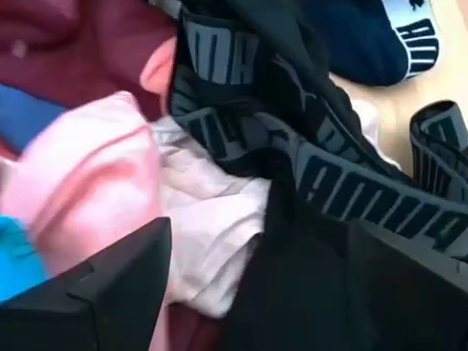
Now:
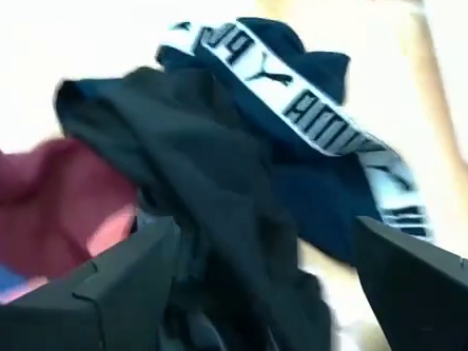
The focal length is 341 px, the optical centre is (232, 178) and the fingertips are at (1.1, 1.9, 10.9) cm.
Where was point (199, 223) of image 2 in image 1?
[252, 25]
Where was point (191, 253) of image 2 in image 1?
[240, 60]
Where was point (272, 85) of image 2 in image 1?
out of view
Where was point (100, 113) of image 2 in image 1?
out of view
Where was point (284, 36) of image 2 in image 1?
out of view
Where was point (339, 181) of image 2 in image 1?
[356, 5]
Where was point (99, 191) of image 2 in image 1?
[138, 27]
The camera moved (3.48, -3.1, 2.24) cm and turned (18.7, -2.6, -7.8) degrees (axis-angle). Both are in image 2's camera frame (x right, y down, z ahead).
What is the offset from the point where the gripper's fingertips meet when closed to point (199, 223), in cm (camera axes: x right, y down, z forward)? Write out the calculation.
Match in image 1: (252, 25)
Lens distortion: small
Corrected for the turn = (252, 25) rotated by (-18.7, 2.6, 7.8) degrees = (277, 149)
Shift in x = 277 - 199 = 78 px
Pixels from centre = 277 - 232 = 45 px
Depth = (focal length * move right - pixels from centre * move ahead) / shift = (341 * 3.48 - 45 * 2.24) / 78 = (1186.68 - 100.8) / 78 = 1085.88 / 78 = 13.9 cm
Right of the camera = (x - centre x) * depth / focal length = (199 - 232) * 13.9 / 341 = -1.3 cm
Down from the camera = (y - centre y) * depth / focal length = (223 - 178) * 13.9 / 341 = 1.8 cm
From the fingertips = (right, down, depth) - fingertips = (-1.3, 1.8, 13.9) - (1.1, 1.9, 10.9) = (-2.4, -0.1, 3.0) cm
Would closing now pinch that exact spot? no
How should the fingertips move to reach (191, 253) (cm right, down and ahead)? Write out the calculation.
Match in image 1: (240, 60)
Lens distortion: small
Corrected for the turn = (240, 60) rotated by (-18.7, 2.6, 7.8) degrees = (263, 178)
Shift in y = 178 - 253 = -75 px
Pixels from centre = 178 - 178 = 0 px
Depth = (focal length * move down - pixels from centre * move ahead) / shift = (341 * (-3.1) - 0 * 2.24) / (-75) = (-1057.1 - 0) / (-75) = -1057.1 / (-75) = 14.1 cm
Right of the camera = (x - centre x) * depth / focal length = (191 - 232) * 14.1 / 341 = -1.7 cm
Down from the camera = (y - centre y) * depth / focal length = (253 - 178) * 14.1 / 341 = 3.1 cm
From the fingertips = (right, down, depth) - fingertips = (-1.7, 3.1, 14.1) - (1.1, 1.9, 10.9) = (-2.8, 1.2, 3.2) cm
Would closing now pinch that exact spot? no
